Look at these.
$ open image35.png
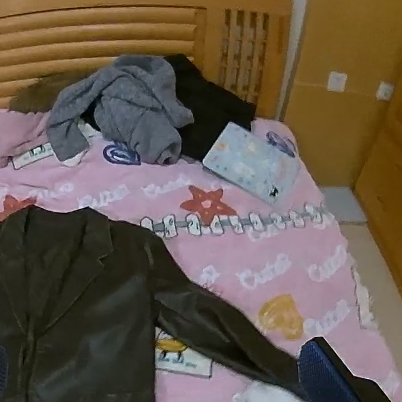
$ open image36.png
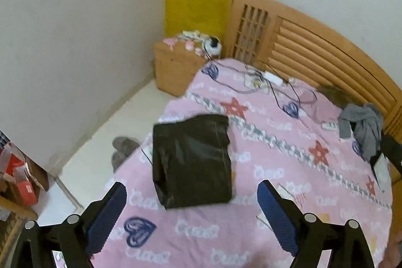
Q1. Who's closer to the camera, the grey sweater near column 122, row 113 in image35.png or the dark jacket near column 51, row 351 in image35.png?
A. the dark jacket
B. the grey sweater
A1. A. the dark jacket

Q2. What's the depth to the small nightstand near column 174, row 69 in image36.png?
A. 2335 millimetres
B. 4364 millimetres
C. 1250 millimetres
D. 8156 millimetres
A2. C. 1250 millimetres

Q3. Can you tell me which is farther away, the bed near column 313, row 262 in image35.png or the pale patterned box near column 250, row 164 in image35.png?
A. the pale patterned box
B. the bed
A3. A. the pale patterned box

